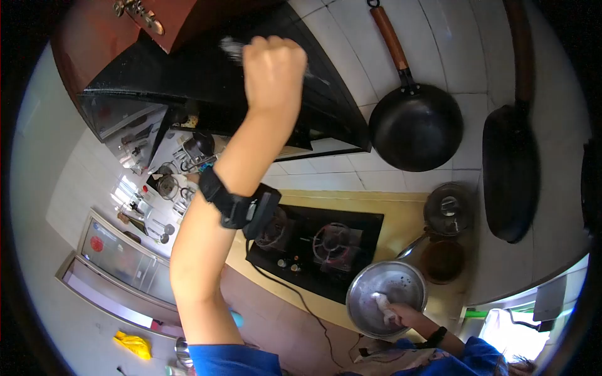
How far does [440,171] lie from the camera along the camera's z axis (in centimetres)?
58.4

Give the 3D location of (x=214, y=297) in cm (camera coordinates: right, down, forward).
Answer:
(-10.1, 12.3, 17.5)

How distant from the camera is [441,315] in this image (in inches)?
16.87

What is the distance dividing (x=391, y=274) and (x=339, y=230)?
1.008 ft

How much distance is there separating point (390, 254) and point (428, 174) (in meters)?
0.346

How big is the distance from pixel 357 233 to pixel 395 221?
7.06 inches

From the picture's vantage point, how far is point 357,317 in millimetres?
572

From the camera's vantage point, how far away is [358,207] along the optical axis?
0.887m

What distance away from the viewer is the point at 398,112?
0.394 metres

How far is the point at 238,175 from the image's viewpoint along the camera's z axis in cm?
17.6

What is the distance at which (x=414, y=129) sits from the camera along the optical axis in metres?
0.400

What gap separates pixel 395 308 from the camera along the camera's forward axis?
0.470 metres

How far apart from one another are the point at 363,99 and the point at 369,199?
498 millimetres

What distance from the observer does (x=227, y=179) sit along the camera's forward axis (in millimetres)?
173

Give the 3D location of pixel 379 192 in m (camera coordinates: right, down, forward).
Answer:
(0.340, 0.018, 0.822)

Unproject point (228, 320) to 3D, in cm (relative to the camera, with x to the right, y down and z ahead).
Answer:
(-9.0, 15.5, 17.6)

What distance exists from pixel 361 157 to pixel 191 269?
0.754m

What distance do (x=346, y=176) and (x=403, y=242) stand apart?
392 mm
